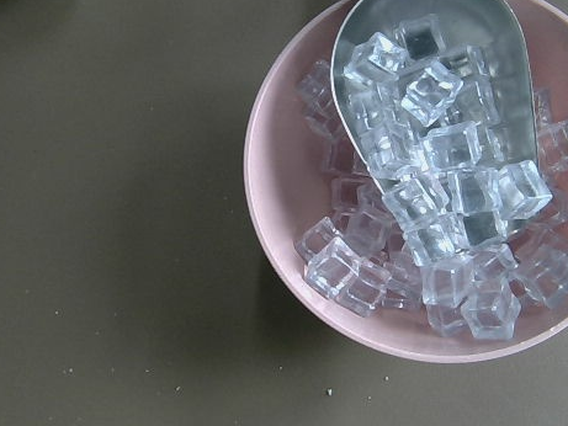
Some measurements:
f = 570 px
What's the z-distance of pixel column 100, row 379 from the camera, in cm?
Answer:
38.1 cm.
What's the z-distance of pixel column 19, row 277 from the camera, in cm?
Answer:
39.9 cm.
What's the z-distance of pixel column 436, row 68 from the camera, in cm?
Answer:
28.6 cm.
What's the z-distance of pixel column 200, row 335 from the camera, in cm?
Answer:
37.7 cm.
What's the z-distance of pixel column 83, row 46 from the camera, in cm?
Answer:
42.2 cm.
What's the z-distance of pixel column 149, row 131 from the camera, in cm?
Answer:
40.5 cm.
